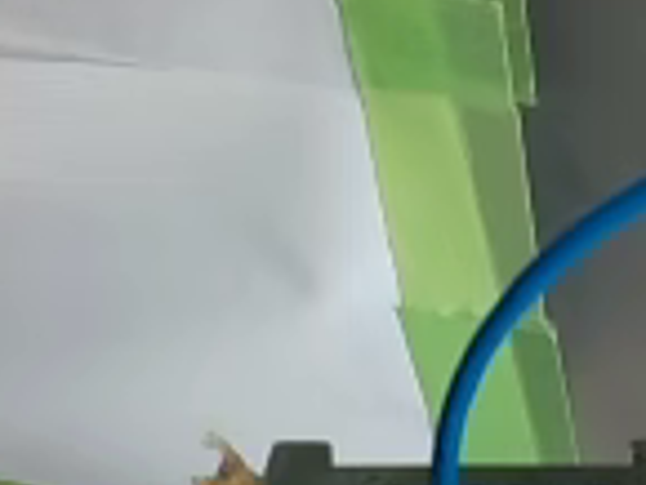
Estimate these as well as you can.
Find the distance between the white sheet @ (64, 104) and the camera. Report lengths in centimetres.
Roughly 37.2 centimetres.

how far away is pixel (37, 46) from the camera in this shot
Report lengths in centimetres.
It's 36.4 centimetres away.

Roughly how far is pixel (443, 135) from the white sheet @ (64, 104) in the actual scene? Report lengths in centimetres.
11.8 centimetres or so.

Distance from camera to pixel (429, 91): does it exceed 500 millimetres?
no

